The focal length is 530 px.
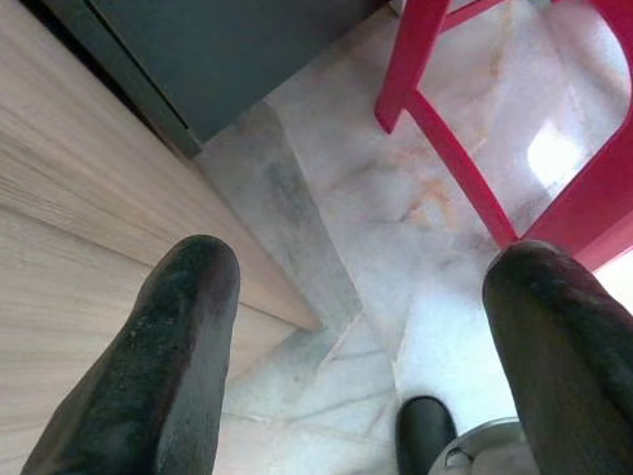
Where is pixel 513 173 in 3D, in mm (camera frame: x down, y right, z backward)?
(-89, 274, -725)

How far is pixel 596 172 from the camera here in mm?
364

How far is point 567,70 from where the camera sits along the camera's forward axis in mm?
737

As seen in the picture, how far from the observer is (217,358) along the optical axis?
0.282 feet

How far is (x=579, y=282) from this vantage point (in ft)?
0.258

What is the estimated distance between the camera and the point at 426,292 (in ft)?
2.118

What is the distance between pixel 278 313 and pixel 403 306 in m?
0.197

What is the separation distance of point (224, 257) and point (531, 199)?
0.695m

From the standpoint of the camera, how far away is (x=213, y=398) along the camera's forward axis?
82 mm

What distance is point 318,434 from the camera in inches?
24.39

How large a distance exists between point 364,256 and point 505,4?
44.2cm

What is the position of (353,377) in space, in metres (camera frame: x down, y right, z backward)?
(0.169, 0.044, -0.630)

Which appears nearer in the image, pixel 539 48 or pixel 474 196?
pixel 474 196

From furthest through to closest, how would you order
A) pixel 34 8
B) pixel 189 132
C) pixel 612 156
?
pixel 189 132
pixel 612 156
pixel 34 8

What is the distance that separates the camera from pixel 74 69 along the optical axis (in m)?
0.316

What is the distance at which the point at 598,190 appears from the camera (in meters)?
0.370

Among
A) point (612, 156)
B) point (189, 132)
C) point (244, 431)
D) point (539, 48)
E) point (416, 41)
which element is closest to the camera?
point (612, 156)

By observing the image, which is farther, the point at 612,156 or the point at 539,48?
the point at 539,48

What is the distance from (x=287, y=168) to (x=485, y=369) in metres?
0.357

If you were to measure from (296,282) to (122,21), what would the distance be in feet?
1.336

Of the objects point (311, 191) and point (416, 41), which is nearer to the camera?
point (416, 41)

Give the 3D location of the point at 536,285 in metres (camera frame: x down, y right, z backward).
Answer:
(0.008, 0.035, -0.082)
